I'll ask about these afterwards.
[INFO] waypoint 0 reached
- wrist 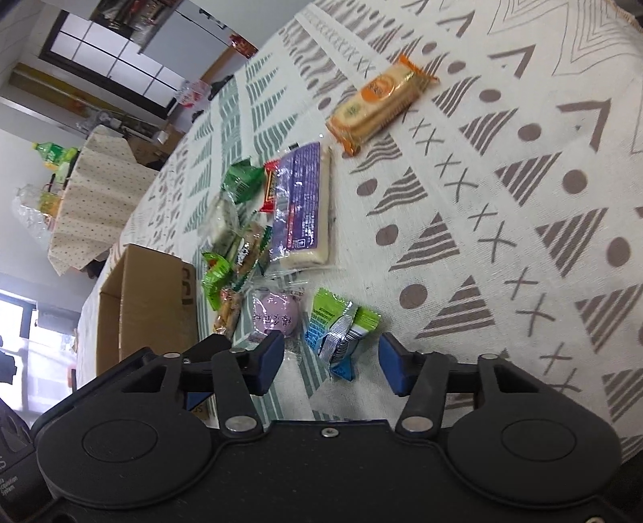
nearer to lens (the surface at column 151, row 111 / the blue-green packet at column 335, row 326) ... blue-green packet at column 335, row 326
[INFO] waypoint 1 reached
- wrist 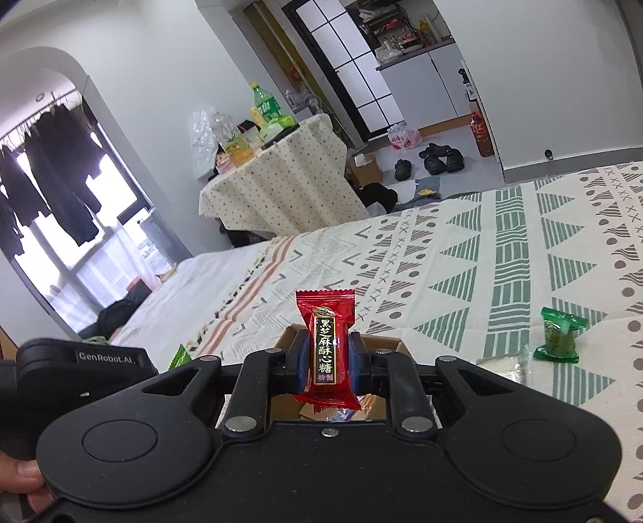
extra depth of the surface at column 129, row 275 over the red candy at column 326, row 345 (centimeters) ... 223.7
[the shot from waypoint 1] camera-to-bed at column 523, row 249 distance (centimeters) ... 36.1
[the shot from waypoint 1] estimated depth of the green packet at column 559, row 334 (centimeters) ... 21.2
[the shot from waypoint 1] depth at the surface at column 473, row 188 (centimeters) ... 138.8
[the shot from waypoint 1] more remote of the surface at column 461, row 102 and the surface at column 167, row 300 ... surface at column 461, row 102
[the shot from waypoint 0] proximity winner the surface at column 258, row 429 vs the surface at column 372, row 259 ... surface at column 258, row 429
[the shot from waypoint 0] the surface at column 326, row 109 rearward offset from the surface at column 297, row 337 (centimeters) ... 5.9
